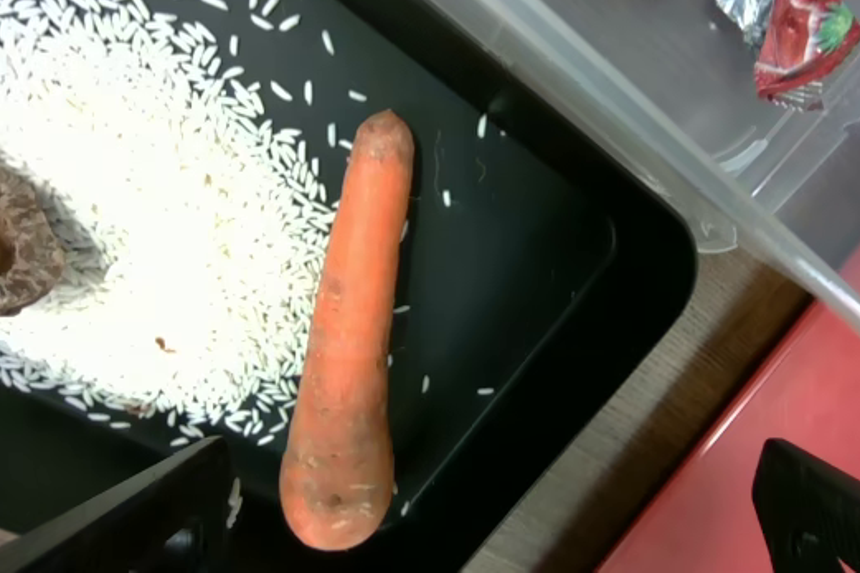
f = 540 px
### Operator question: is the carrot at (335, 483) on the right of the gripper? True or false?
false

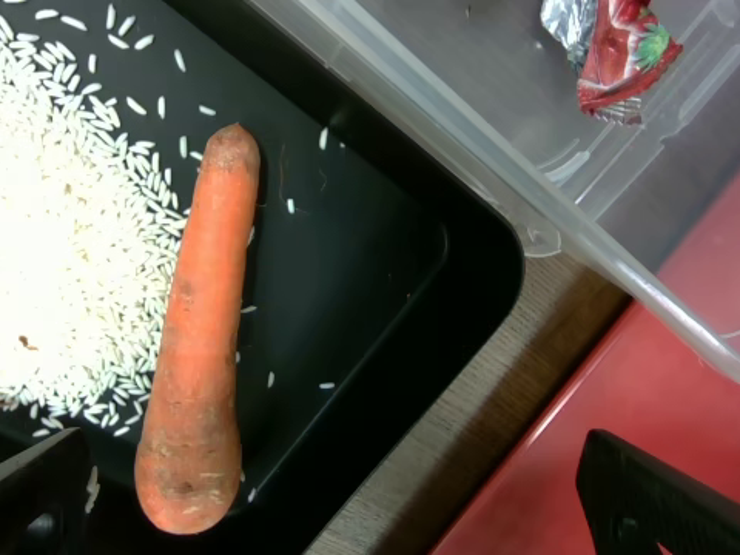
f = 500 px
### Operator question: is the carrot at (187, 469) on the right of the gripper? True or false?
false

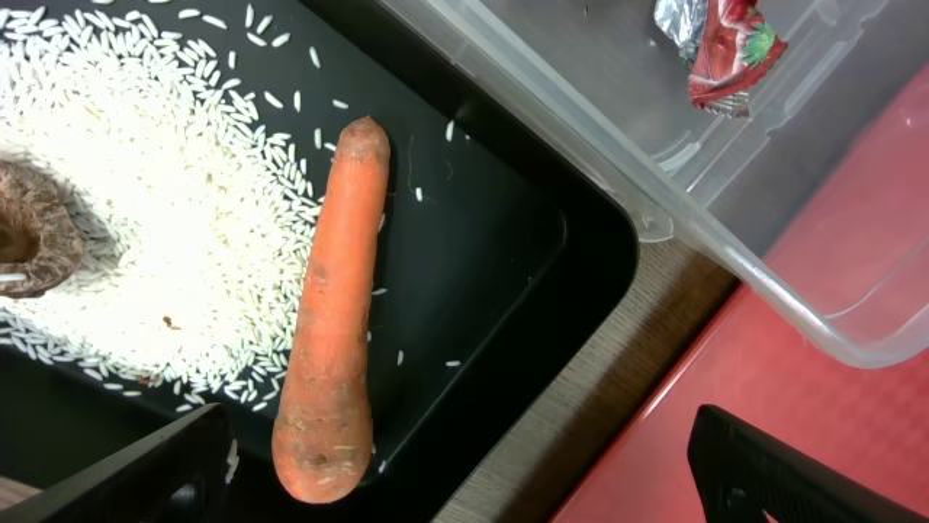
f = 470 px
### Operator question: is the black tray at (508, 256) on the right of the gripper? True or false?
true

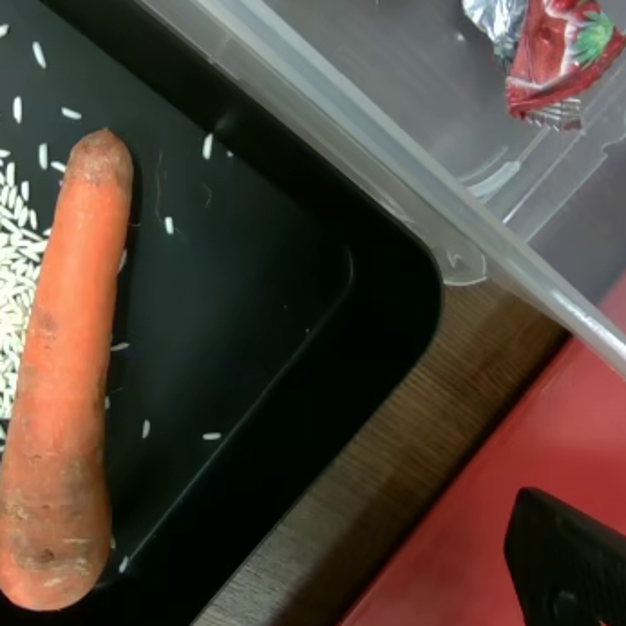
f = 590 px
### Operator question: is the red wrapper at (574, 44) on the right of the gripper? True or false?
true

